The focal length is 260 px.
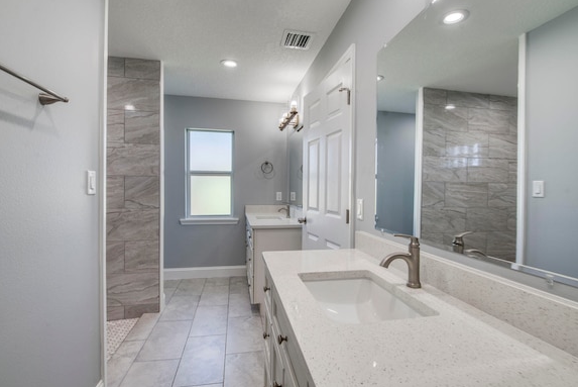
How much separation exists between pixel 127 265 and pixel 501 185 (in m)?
3.00

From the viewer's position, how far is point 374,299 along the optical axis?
1065mm

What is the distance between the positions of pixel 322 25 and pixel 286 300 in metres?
1.99

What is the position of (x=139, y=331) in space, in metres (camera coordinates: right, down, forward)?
(-1.31, 1.21, 2.32)

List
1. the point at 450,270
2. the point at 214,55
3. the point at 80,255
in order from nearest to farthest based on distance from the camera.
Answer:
the point at 450,270
the point at 80,255
the point at 214,55

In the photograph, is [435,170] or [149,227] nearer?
[435,170]

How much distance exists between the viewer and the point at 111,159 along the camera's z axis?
257 centimetres

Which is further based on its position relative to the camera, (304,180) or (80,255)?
(304,180)

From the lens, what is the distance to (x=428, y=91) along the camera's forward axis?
105 cm

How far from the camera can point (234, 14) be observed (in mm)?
1858

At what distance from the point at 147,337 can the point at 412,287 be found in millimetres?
2248

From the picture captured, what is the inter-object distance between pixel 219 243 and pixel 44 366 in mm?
2700

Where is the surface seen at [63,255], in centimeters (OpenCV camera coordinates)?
(-101, 27, 117)

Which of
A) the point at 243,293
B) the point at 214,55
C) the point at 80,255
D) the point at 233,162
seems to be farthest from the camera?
the point at 233,162

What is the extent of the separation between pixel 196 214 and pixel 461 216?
11.5 feet

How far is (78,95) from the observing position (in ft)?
4.17

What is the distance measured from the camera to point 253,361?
1.92m

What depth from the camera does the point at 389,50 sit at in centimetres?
124

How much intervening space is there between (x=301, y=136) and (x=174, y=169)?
6.03ft

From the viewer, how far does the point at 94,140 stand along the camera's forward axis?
142 cm

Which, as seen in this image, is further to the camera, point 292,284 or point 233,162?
point 233,162

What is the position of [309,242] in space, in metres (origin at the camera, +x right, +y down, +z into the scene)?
(0.18, 0.43, 2.33)

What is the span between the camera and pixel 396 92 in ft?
4.02
